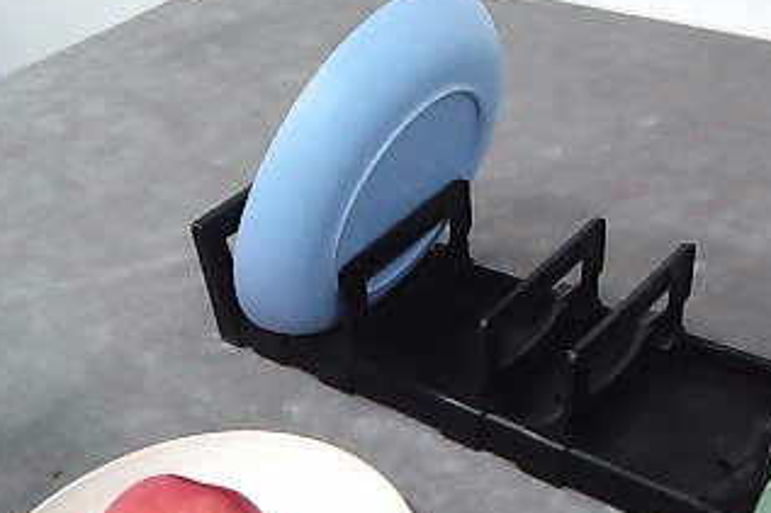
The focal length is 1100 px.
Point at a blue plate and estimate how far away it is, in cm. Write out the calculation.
Position in the image: (390, 120)
Opposite edges: (236, 292), (490, 20)
Size in pixels = sqrt((490 - 236)^2 + (292 - 20)^2) = 372 px
Actual size ≈ 18.3 cm
Distance from the camera = focal length * actual size / size in pixels = 1100 * 18.3 / 372 = 54.1 cm
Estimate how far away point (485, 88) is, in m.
0.561
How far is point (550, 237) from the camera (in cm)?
68.6
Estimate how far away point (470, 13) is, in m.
0.533
